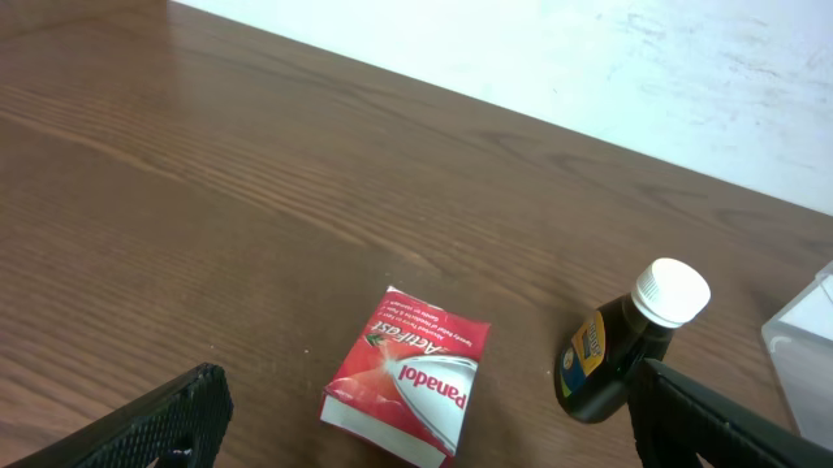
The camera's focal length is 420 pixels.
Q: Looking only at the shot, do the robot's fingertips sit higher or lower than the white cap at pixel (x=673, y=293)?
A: Lower.
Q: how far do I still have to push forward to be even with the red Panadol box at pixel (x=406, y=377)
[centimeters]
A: About 9.6 centimeters.
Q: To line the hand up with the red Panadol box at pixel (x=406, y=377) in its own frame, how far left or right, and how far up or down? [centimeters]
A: Left 0.7 centimeters, then down 9.4 centimeters.
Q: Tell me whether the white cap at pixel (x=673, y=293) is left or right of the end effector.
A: Right.
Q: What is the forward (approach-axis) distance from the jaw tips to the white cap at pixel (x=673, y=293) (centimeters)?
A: About 9.9 centimeters.
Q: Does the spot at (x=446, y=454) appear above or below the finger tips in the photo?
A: Below.
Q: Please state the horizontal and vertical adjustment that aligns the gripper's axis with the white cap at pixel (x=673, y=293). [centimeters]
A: Right 12.3 centimeters, then down 4.2 centimeters.
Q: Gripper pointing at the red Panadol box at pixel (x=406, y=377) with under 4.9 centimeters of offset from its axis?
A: No.
